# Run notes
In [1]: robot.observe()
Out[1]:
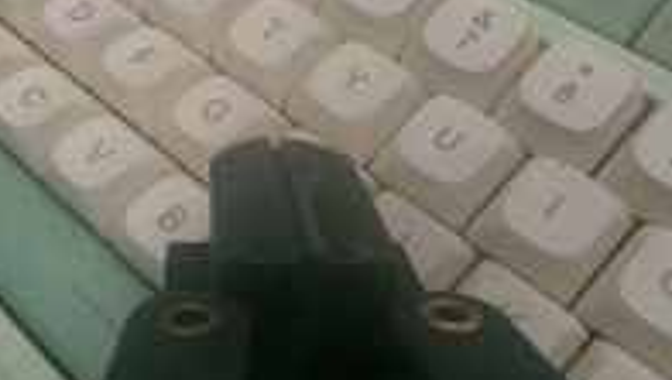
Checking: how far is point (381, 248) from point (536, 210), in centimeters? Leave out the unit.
4.1
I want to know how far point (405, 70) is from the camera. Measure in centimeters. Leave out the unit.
13.2
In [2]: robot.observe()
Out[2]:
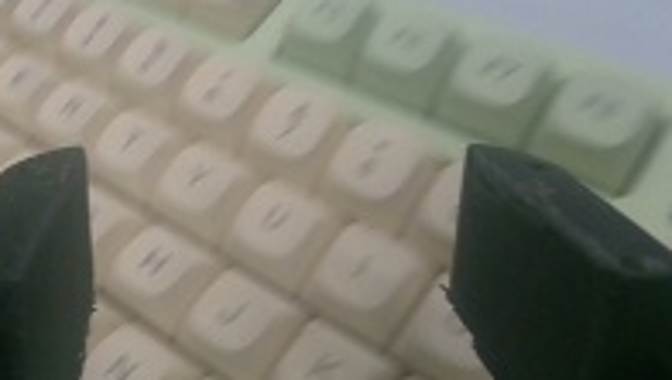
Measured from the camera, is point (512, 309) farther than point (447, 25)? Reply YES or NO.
NO
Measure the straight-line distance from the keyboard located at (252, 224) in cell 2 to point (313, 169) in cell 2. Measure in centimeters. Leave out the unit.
1.6
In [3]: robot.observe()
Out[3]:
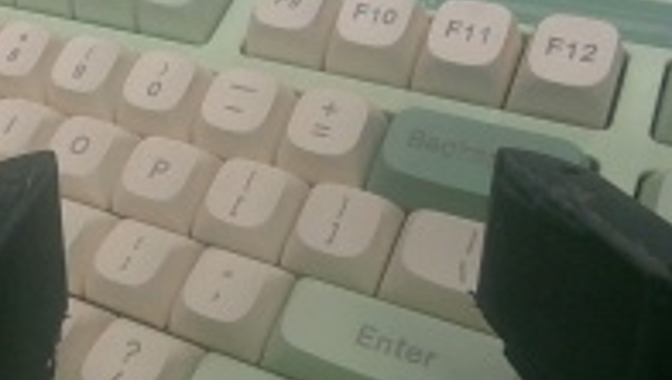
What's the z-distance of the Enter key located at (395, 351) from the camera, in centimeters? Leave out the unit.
12.1
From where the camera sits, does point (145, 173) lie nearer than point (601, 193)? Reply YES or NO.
NO
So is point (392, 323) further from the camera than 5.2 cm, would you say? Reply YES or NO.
YES
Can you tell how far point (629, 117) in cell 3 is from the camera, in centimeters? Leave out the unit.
14.7
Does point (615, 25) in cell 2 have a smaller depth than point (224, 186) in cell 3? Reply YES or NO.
NO
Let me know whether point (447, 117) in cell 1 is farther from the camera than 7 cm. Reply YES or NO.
YES
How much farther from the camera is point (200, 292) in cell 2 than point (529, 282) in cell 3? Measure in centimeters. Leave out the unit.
3.9
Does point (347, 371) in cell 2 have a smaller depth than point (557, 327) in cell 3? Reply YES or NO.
NO
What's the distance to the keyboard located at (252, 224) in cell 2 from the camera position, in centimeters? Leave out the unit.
13.7
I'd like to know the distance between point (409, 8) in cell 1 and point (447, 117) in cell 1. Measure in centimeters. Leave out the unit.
2.3
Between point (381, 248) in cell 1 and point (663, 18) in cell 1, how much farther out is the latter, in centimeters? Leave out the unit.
4.8
